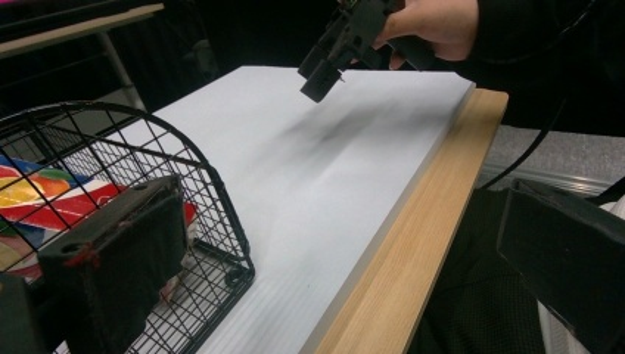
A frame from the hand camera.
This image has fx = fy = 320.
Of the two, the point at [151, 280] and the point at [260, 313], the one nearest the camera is the point at [151, 280].
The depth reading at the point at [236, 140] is seventeen inches.
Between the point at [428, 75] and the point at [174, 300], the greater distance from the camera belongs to the point at [428, 75].
